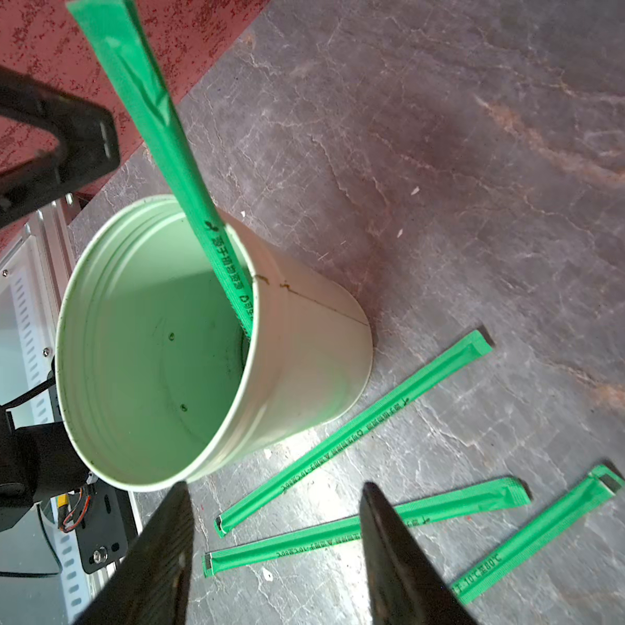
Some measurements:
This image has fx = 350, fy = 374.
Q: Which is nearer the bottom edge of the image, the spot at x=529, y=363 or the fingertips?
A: The fingertips are nearer the bottom of the image than the spot at x=529, y=363.
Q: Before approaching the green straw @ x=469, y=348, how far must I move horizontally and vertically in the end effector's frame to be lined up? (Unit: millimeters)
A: It's 116 mm right and 29 mm down.
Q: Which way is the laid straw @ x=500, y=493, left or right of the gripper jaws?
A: It's right for the laid straw @ x=500, y=493.
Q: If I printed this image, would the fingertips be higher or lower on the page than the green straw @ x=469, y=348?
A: The fingertips are lower in the image.
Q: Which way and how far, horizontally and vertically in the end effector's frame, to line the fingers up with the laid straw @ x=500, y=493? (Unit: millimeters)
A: The gripper should go 125 mm right and 89 mm down.
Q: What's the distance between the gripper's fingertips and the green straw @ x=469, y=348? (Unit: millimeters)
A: The green straw @ x=469, y=348 is 168 mm away.
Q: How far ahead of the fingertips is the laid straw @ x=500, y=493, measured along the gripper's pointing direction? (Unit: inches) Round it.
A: I'd say 3 in.
